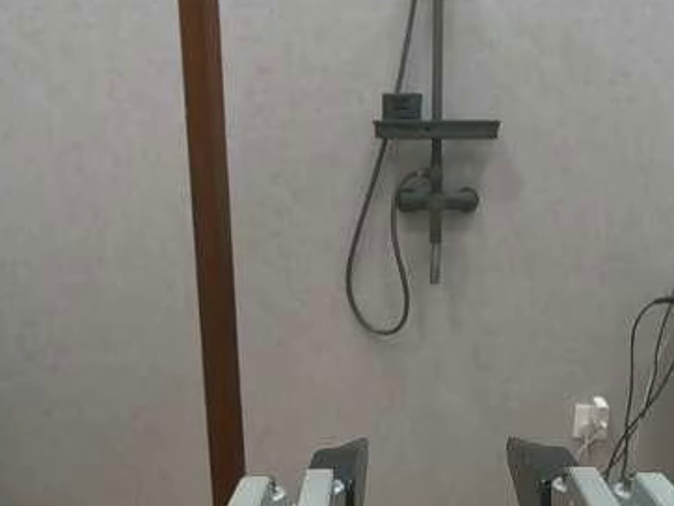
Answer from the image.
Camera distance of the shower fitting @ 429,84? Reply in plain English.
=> The shower fitting @ 429,84 is at a depth of 1.39 m.
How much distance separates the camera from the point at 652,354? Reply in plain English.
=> The point at 652,354 is at a depth of 1.39 m.
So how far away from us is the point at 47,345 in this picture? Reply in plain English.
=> In this image, the depth of the point at 47,345 is roughly 1.58 m.
